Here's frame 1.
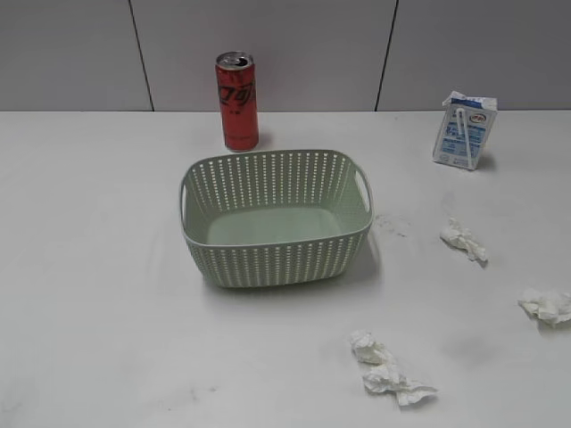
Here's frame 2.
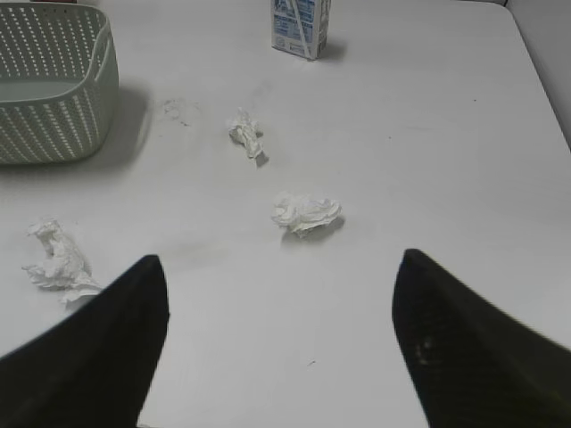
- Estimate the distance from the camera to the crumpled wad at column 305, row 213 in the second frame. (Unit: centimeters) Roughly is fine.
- 37 centimeters
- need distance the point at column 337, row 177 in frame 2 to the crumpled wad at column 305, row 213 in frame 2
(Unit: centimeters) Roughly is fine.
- 7 centimeters
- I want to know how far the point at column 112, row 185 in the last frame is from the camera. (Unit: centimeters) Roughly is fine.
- 43 centimeters
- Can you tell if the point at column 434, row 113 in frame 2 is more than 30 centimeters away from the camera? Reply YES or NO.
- YES
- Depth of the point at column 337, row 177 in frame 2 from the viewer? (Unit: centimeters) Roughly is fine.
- 43 centimeters
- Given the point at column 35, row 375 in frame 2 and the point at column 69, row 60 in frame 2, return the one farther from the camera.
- the point at column 69, row 60 in frame 2
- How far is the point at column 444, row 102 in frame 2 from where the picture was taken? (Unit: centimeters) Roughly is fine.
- 49 centimeters
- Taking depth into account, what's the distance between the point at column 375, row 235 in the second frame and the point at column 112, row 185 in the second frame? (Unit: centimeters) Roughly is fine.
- 26 centimeters
